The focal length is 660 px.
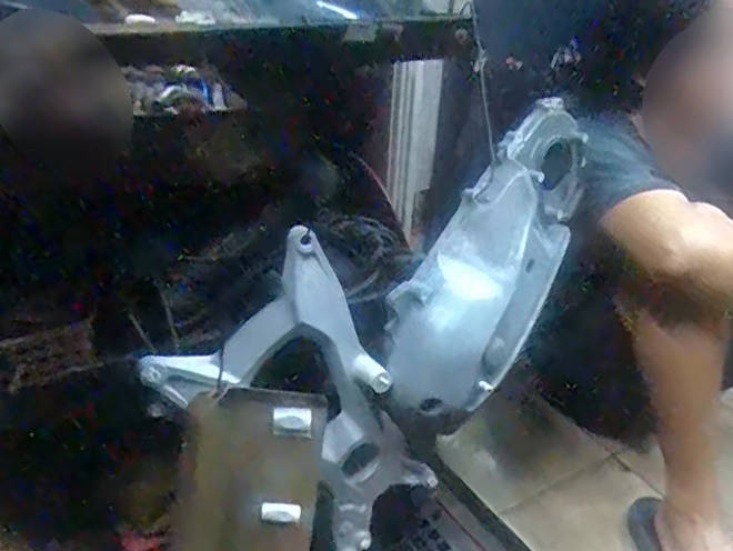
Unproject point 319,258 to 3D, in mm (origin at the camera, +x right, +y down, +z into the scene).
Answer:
(-49, -18, 687)

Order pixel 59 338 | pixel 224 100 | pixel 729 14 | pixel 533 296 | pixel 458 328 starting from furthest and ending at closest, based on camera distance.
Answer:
pixel 729 14, pixel 533 296, pixel 458 328, pixel 59 338, pixel 224 100

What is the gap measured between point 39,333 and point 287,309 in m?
0.230

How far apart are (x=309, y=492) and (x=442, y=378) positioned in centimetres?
18.3

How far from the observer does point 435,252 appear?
2.446 feet

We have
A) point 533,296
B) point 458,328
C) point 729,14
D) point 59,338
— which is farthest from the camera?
point 729,14

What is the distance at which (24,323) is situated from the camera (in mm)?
588

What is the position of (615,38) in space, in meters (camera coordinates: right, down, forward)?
(0.384, -0.366, 1.023)

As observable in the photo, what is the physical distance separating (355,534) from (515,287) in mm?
348

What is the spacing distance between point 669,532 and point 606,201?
0.468 m

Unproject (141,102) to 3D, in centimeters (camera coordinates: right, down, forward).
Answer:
(-16.3, -12.5, 48.0)

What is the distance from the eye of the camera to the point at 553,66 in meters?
1.031

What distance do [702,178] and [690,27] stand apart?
0.228 metres

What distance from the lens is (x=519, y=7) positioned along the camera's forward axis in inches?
38.25

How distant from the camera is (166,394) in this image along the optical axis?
2.090 ft

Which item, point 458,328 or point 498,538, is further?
point 498,538

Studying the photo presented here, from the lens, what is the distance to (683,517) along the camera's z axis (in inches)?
36.41

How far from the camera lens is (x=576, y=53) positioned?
1028 millimetres

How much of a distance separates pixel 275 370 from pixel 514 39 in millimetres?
625

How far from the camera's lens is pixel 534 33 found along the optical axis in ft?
3.283

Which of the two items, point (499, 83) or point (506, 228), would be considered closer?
point (506, 228)

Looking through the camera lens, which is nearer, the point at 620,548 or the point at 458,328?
the point at 458,328

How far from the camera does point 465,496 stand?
1045 millimetres
